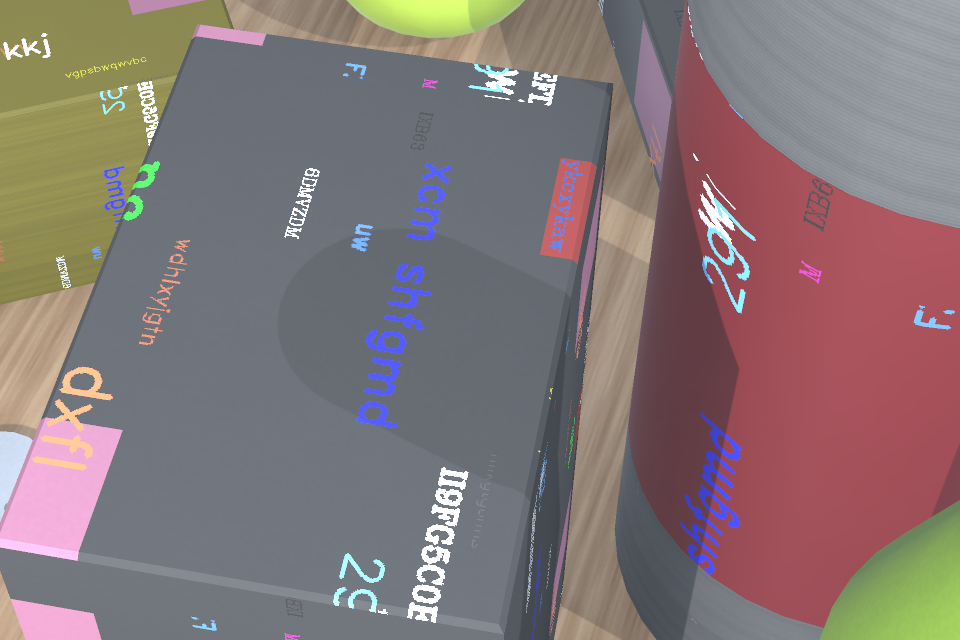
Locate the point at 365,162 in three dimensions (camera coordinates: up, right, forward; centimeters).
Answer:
(2.2, -1.6, 26.9)

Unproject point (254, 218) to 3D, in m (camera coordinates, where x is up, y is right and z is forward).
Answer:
(0.014, -0.031, 0.262)

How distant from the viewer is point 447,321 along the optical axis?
25.2 cm

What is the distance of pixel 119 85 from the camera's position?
405 millimetres

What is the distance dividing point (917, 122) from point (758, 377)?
0.226 ft

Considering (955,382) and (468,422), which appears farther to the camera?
(955,382)

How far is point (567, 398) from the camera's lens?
29.0 cm

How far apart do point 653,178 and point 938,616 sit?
0.883 ft

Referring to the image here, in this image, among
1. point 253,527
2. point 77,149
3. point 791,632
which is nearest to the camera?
point 253,527

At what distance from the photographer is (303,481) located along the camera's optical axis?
0.774 ft

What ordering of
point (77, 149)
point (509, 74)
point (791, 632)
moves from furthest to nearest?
point (77, 149)
point (791, 632)
point (509, 74)

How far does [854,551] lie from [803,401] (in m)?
0.040

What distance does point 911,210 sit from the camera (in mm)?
261

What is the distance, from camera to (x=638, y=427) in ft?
1.194

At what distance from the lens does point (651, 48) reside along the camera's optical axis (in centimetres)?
45.7

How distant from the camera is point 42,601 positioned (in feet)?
0.788

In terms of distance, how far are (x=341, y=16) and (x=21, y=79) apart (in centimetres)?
12.2

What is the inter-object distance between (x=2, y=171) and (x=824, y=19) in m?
0.223

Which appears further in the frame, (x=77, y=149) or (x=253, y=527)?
(x=77, y=149)

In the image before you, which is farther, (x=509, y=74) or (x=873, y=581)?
(x=509, y=74)

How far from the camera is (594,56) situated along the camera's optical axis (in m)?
0.499

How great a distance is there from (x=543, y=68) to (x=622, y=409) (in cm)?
10.9

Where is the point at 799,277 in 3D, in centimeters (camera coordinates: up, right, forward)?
(0.6, 4.8, 28.3)
